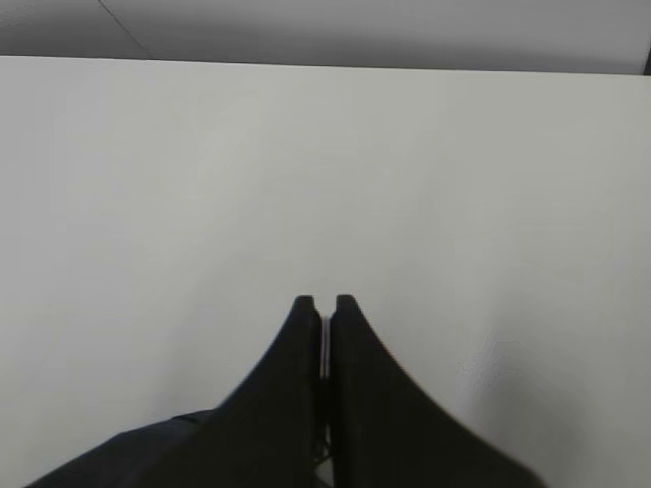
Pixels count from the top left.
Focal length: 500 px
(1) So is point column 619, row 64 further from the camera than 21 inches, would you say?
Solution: no
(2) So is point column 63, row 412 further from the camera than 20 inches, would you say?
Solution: no
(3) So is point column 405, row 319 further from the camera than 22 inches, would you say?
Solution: no
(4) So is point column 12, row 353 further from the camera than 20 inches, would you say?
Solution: no
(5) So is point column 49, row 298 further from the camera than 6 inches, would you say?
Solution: yes
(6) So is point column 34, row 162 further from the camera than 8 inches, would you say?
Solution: yes
